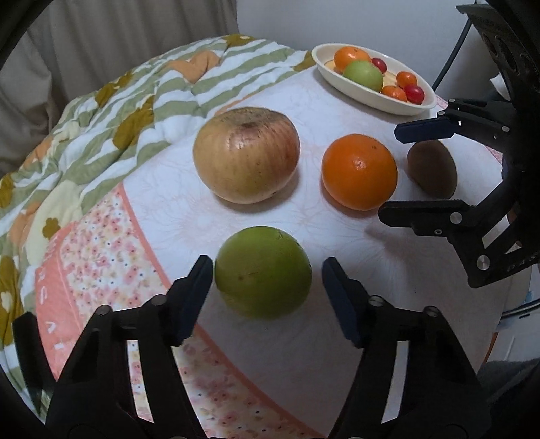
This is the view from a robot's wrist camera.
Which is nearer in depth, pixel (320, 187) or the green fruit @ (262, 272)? It looks like the green fruit @ (262, 272) is nearer.
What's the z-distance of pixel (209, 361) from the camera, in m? Roughly 0.106 metres from the viewpoint.
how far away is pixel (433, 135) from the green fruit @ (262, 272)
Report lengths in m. About 0.167 metres.
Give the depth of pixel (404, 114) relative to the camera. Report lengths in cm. It's about 20.3 centimetres away.
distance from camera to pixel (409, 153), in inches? 6.3 inches or so.
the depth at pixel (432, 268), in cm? It's about 12.9 centimetres away.
